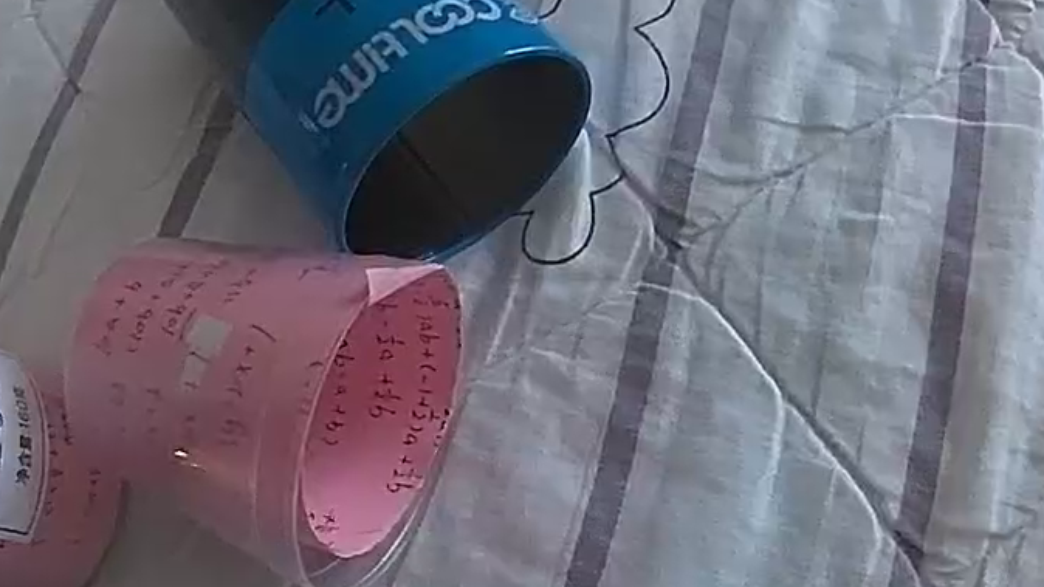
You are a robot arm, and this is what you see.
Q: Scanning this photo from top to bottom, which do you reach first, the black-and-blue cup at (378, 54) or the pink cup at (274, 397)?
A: the black-and-blue cup
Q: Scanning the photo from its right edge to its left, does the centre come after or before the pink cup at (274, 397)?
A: before
